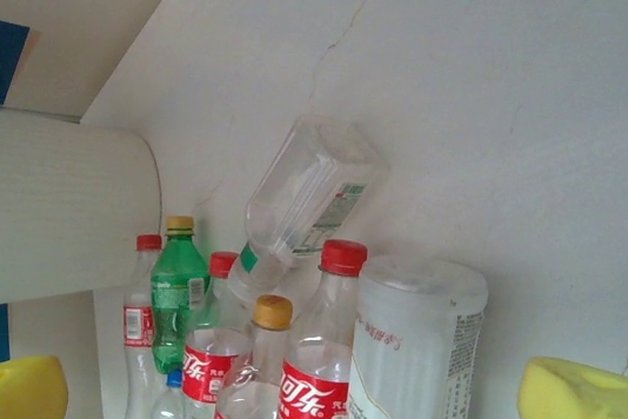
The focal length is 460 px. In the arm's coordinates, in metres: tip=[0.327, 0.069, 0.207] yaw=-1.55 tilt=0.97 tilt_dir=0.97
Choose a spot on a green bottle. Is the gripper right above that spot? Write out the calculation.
Green bottle: at (178, 286)
Where the gripper would land: (606, 295)
Error right in the picture ≈ -0.357 m
Error up in the picture ≈ -0.027 m
Picture right, in the arm's axes = (cos(yaw), sin(yaw)) = (cos(-1.55), sin(-1.55)) = (0.021, -1.000)
Picture up, in the arm's axes = (-sin(yaw), cos(yaw)) = (1.000, 0.021)
Move = error right × picture right + error up × picture up = -0.357 × (0.021, -1.000) + (-0.027) × (1.000, 0.021) = (-0.034, 0.356) m
New position = tip + move = (0.327, 0.069) + (-0.034, 0.356) = (0.293, 0.425) m
Length of the move = √((-0.034)² + 0.356²) = 0.358 m
Lined up (within 0.02 m)? 0.358 ≥ 0.02, so no
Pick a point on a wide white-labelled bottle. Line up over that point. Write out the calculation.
Wide white-labelled bottle: at (412, 391)
Where the gripper would land: (606, 295)
Error right in the picture ≈ -0.068 m
Error up in the picture ≈ -0.051 m
Picture right, in the arm's axes = (cos(yaw), sin(yaw)) = (cos(-1.55), sin(-1.55)) = (0.021, -1.000)
Picture up, in the arm's axes = (-sin(yaw), cos(yaw)) = (1.000, 0.021)
Move = error right × picture right + error up × picture up = -0.068 × (0.021, -1.000) + (-0.051) × (1.000, 0.021) = (-0.052, 0.067) m
New position = tip + move = (0.327, 0.069) + (-0.052, 0.067) = (0.275, 0.136) m
Length of the move = √((-0.052)² + 0.067²) = 0.085 m
Already lined up (within 0.02 m)? 0.085 ≥ 0.02, so no
